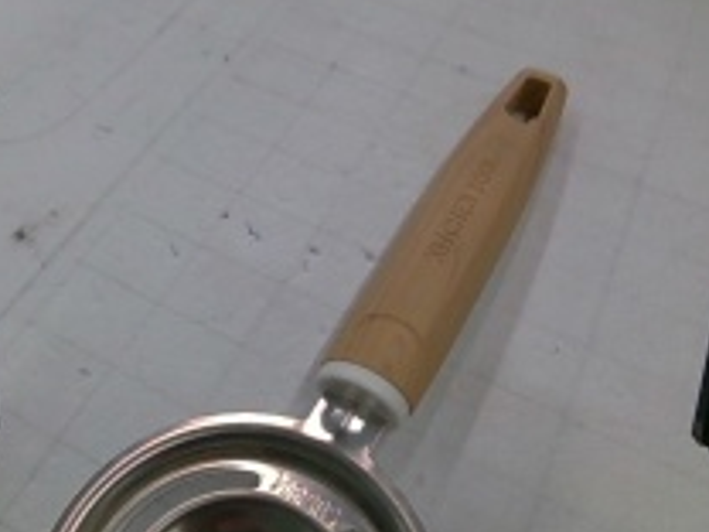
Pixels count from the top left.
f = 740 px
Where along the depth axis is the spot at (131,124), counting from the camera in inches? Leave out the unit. 8.1
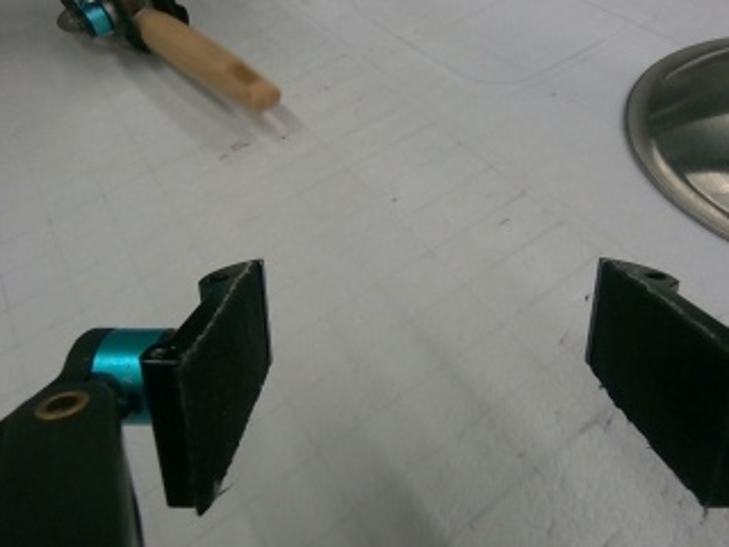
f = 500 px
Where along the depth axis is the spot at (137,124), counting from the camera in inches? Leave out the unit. 10.0
